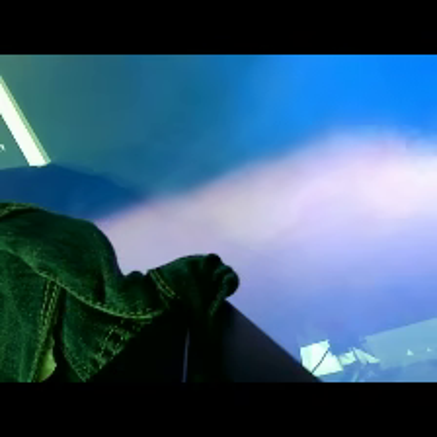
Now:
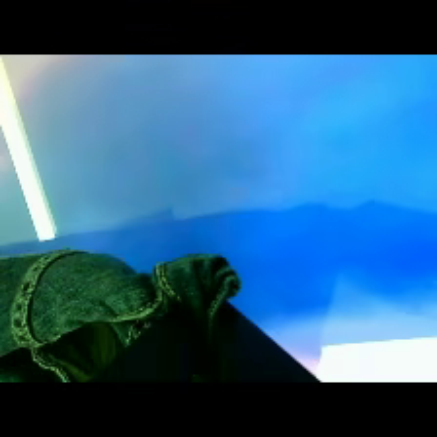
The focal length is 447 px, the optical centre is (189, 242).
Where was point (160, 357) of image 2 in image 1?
on the gripper
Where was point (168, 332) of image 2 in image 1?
on the gripper
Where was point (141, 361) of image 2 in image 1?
on the gripper
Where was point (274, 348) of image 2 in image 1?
on the gripper
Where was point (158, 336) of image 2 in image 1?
on the gripper
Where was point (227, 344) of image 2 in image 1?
on the gripper
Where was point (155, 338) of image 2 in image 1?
on the gripper
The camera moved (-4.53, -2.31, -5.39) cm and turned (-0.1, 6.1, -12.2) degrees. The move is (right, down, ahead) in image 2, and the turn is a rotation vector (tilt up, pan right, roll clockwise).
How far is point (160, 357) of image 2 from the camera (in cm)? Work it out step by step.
Same point in image 1: it moves with the camera, so can't triangulate
Depth ≈ 12.9 cm
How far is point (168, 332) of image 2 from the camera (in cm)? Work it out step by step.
Same point in image 1: it moves with the camera, so can't triangulate
Depth ≈ 14.6 cm
